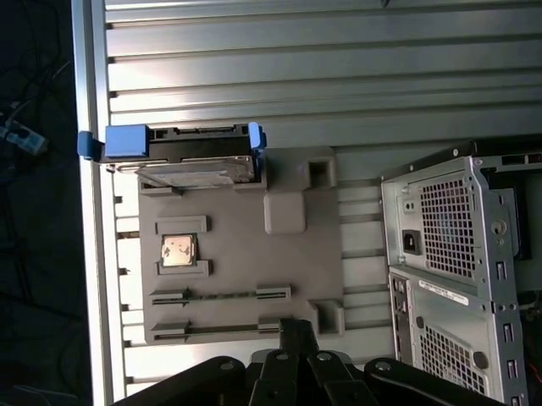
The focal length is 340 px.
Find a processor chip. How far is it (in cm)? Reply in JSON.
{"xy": [178, 247], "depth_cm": 35.5}
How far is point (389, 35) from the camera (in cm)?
38.6
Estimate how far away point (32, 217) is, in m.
1.160
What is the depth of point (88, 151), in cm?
20.9
